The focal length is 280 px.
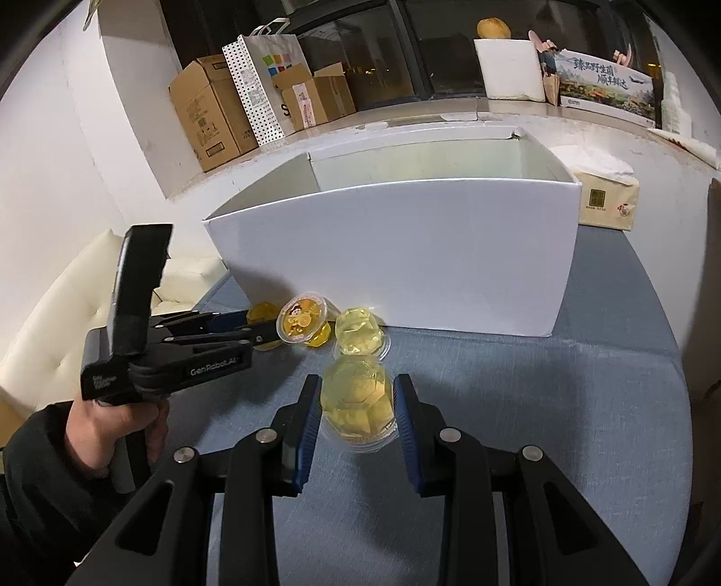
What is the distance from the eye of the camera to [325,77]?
609 mm

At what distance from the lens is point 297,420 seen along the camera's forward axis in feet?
0.272

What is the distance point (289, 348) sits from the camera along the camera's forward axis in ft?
0.798

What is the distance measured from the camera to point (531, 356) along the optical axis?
0.552 feet

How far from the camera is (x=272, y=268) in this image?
22.3 cm

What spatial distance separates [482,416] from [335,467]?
0.098m

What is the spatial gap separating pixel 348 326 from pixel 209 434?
0.497ft

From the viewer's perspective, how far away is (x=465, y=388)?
17.0 centimetres

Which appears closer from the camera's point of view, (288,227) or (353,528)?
(353,528)

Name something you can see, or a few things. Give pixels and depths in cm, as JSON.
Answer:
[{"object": "lidded cup", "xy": [302, 318], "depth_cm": 22.0}, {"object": "pale yellow jelly cup", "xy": [358, 399], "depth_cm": 11.0}]

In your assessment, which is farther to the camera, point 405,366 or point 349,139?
point 349,139

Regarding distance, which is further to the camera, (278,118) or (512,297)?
(278,118)

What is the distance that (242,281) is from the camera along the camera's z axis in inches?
10.06

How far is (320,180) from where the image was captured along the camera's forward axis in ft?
1.202

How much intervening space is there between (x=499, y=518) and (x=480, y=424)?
0.206 feet

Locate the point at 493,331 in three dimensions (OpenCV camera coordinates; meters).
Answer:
(0.103, 0.015, 0.189)

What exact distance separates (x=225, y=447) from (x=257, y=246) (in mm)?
163

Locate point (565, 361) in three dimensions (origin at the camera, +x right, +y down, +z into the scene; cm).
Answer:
(15.1, 3.5, 15.5)
